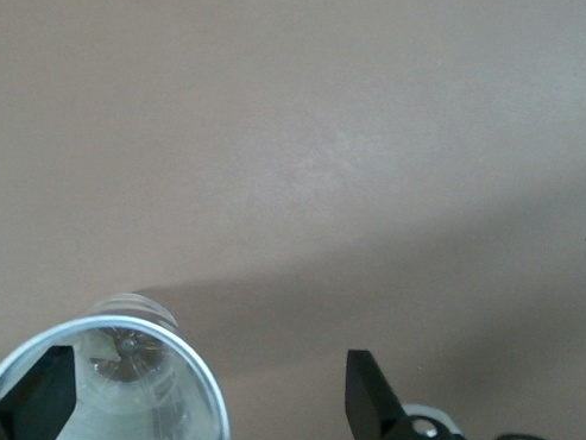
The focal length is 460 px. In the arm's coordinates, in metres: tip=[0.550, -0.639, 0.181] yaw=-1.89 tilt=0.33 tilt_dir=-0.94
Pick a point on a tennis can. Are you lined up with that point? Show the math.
Tennis can: pixel (142, 410)
Spot straight below the gripper: (207, 369)
Error right in the image ≈ -0.025 m
Error up in the image ≈ -0.030 m
Image right, in the arm's axes = (cos(yaw), sin(yaw)) = (cos(-1.89), sin(-1.89)) = (-0.314, -0.949)
Image up, in the arm's axes = (-sin(yaw), cos(yaw)) = (0.949, -0.314)
Move = error right · image right + error up · image up = -0.025 · (-0.314, -0.949) + (-0.030) · (0.949, -0.314) = (-0.021, 0.033) m
Goal = tip + move = (0.550, -0.639) + (-0.021, 0.033) = (0.529, -0.606) m
Distance to move = √((-0.021)² + 0.033²) = 0.039 m
Lined up (within 0.02 m)? 0.039 ≥ 0.02, so no
